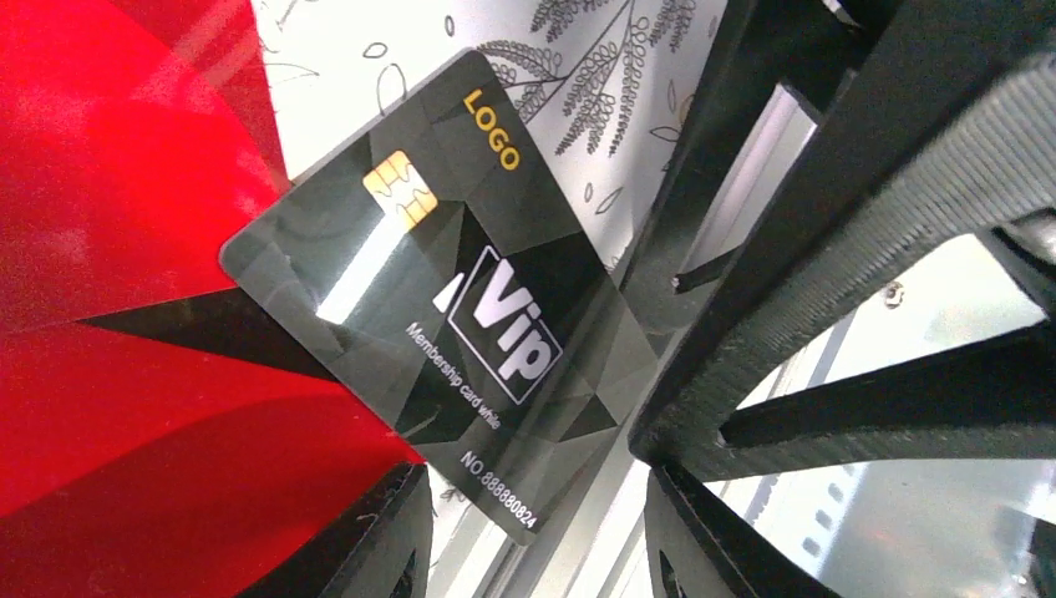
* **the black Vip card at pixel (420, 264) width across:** 5.3 centimetres
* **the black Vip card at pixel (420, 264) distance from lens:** 9.1 centimetres
